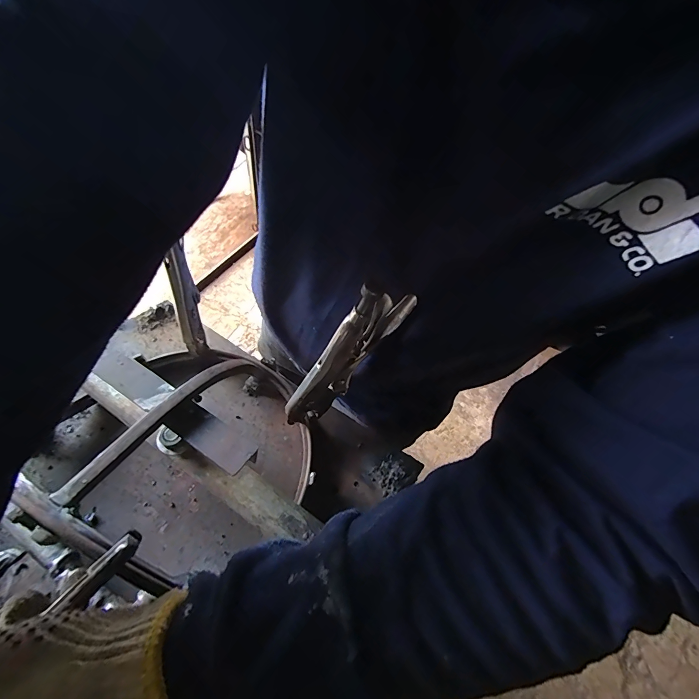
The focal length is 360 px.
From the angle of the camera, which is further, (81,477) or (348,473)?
(348,473)

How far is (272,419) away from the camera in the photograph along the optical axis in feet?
1.172

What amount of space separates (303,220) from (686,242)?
0.192m

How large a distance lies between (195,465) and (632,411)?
286 millimetres

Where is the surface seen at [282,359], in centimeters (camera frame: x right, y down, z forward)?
(-12.8, 1.9, 68.8)

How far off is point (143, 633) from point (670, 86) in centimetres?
26.3

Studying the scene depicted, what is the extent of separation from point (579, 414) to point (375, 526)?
113 mm

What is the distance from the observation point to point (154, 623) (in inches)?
5.72

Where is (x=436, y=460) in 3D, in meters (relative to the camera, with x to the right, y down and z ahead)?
(0.292, 0.374, 1.204)

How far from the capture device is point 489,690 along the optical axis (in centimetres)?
15.2

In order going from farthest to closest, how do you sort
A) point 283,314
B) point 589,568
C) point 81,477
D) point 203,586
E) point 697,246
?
point 283,314, point 81,477, point 203,586, point 589,568, point 697,246

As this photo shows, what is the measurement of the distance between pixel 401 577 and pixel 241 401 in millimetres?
252

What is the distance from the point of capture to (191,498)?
0.316m

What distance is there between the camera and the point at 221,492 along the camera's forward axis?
0.282 meters

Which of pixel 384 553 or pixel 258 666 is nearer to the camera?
pixel 258 666

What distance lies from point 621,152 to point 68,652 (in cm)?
27.0

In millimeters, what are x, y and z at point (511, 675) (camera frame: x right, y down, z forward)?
(67, 135, 149)

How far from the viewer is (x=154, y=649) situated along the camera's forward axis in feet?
0.447

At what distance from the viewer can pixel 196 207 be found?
18.5cm

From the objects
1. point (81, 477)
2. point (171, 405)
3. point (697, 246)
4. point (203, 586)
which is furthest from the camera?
point (171, 405)

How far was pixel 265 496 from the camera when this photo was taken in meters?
0.280

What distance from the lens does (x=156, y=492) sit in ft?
1.036
